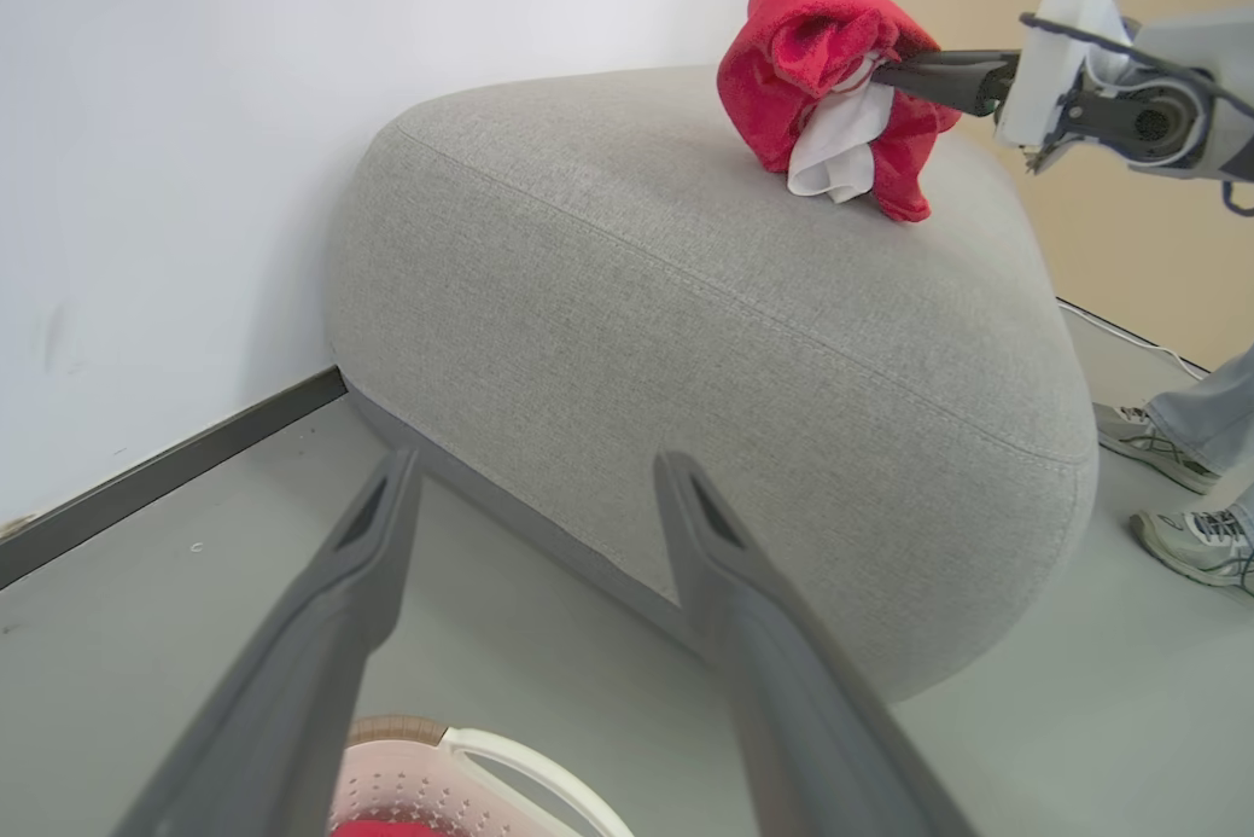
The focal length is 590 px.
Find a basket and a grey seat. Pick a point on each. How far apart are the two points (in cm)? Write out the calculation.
Basket: at (413, 778), depth ≈ 28.8 cm
Grey seat: at (601, 307), depth ≈ 36.4 cm
Difference across the image ≈ 26.1 cm
Depth difference = 36.4 - 28.8 = 7.6 cm
Distance = √(difference across the image² + depth difference²) = √(26.1² + 7.6²) = 27.2 cm
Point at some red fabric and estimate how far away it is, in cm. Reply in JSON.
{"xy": [826, 19], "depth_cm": 32.1}
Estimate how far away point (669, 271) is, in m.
0.350
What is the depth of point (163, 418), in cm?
48.2
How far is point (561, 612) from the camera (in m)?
0.529
